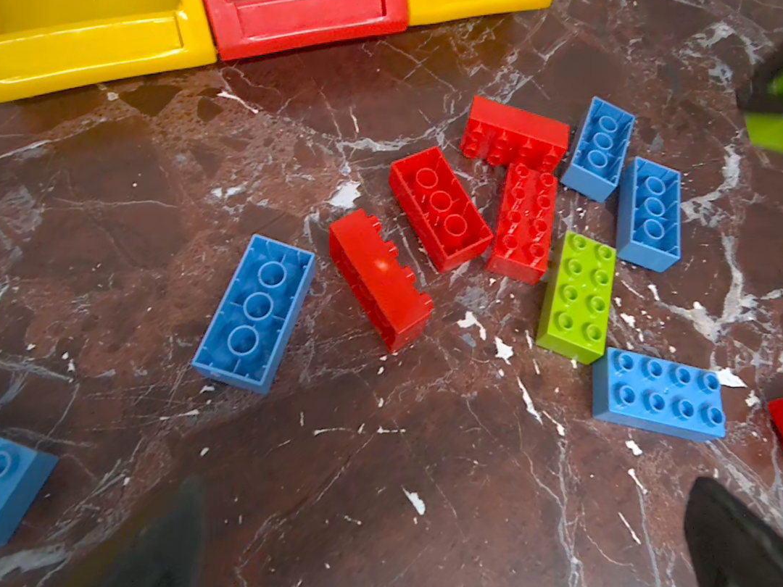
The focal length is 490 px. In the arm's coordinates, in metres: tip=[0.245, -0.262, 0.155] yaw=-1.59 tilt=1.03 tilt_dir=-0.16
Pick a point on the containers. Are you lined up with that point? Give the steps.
Containers: pixel (81, 44)
Where the gripper would land if lowered vertically: (370, 529)
Offset right in the image ≈ -0.169 m
Offset up in the image ≈ 0.204 m
Image right, in the arm's axes = (cos(yaw), sin(yaw)) = (cos(-1.59), sin(-1.59)) = (-0.019, -1.000)
Image up, in the arm's axes = (-sin(yaw), cos(yaw)) = (1.000, -0.019)
Move = offset right × image right + offset up × image up = -0.169 × (-0.019, -1.000) + 0.204 × (1.000, -0.019) = (0.207, 0.165) m
Target = tip + move = (0.245, -0.262) + (0.207, 0.165) = (0.452, -0.097) m
Length of the move = √(0.207² + 0.165²) = 0.265 m
Lined up (within 0.02 m)? 0.265 ≥ 0.02, so no
